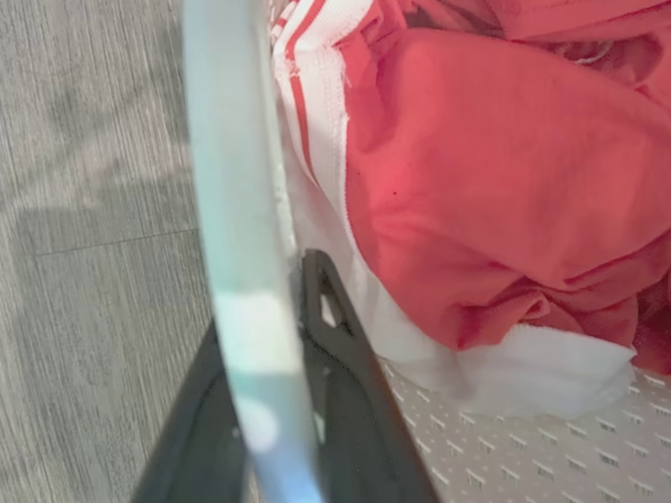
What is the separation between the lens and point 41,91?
20.3 centimetres

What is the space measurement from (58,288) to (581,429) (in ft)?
0.750

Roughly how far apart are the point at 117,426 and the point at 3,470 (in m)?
0.060

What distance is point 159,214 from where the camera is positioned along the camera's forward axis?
8.77 inches

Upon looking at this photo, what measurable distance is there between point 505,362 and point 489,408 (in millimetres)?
19

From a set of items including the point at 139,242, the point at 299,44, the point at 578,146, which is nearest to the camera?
the point at 299,44

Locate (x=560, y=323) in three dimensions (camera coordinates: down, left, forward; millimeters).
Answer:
(28, -88, 201)

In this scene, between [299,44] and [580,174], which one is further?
[580,174]

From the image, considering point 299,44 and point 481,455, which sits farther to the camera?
point 481,455

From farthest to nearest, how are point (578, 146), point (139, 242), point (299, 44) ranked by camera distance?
point (139, 242), point (578, 146), point (299, 44)

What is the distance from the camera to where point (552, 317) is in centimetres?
20.1

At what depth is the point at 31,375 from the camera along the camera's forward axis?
228mm

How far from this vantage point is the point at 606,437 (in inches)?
7.50

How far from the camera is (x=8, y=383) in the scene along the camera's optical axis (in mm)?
227

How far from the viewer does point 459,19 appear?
176mm

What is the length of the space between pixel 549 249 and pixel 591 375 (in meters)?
0.052

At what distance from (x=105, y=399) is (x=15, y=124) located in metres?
0.137

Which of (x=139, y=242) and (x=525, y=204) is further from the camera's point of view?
(x=139, y=242)

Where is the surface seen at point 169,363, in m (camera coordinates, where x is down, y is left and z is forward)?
(0.054, 0.081, 0.238)

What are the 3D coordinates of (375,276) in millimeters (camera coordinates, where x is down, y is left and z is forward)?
(9, -14, 174)

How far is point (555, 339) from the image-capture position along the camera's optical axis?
0.641 feet

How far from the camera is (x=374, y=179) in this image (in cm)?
16.8

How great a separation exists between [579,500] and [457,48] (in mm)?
158
